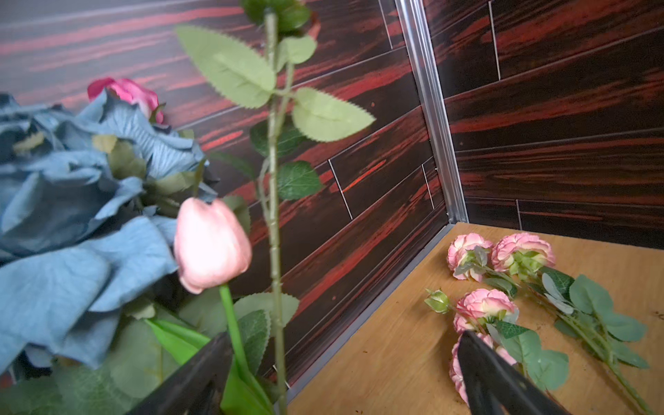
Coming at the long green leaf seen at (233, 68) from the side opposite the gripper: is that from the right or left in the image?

left

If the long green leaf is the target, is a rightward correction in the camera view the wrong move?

yes

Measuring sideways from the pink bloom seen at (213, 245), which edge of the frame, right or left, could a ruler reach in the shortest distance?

left

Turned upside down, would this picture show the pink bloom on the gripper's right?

yes

